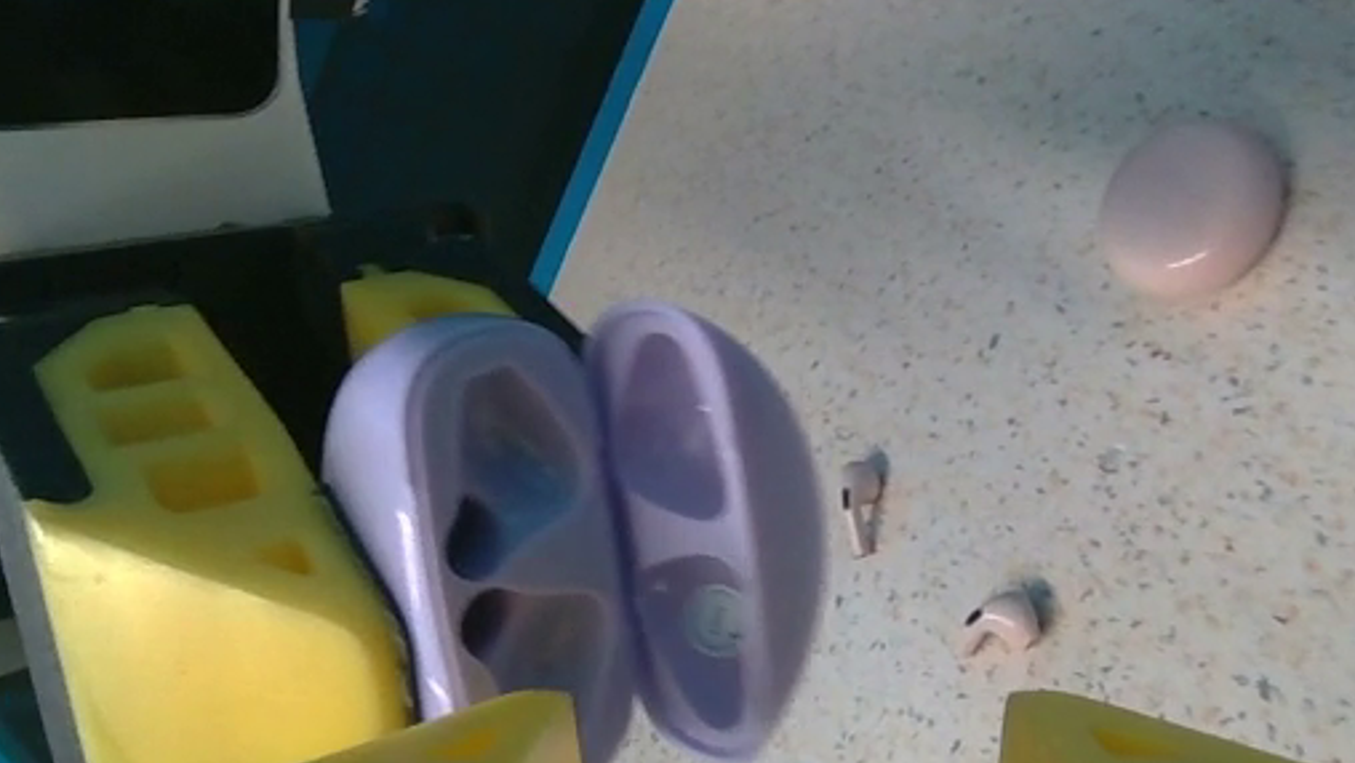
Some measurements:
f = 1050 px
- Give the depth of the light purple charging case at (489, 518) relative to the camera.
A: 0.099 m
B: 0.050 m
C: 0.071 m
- A
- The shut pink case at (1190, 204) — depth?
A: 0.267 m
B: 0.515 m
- A
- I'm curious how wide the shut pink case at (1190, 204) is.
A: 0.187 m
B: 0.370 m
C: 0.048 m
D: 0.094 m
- C
